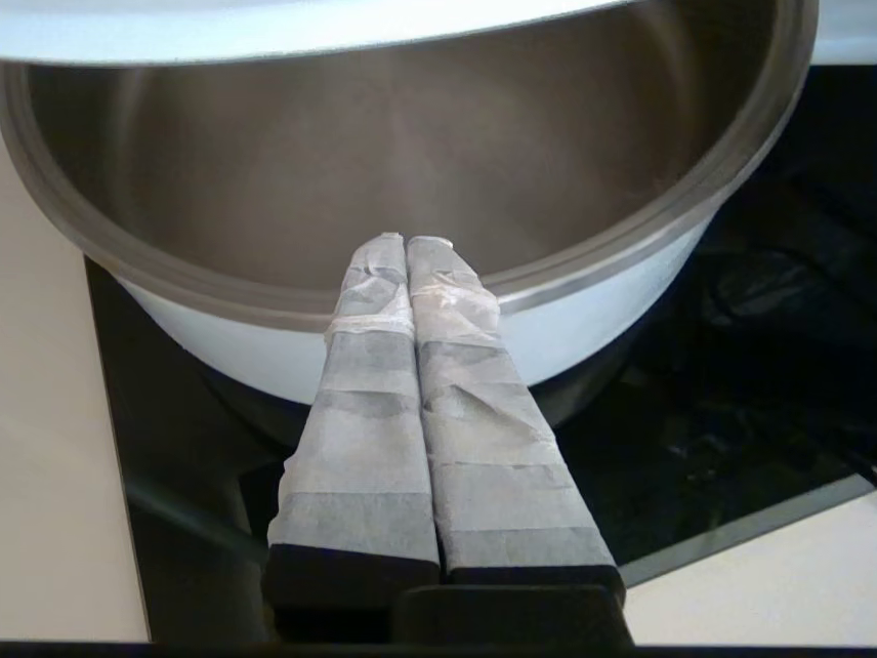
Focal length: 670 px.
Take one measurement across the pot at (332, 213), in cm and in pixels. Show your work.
Physical span ≈ 22.0 cm
Edge pixels: (82, 248), (763, 155)
Apparent span = sqrt((763 - 82)^2 + (248 - 155)^2) = 687 px
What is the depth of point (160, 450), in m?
0.307
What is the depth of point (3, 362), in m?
0.339
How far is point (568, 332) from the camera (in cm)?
23.9
